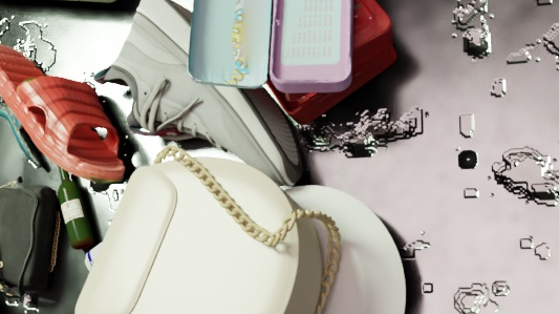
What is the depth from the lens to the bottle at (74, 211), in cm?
103.2
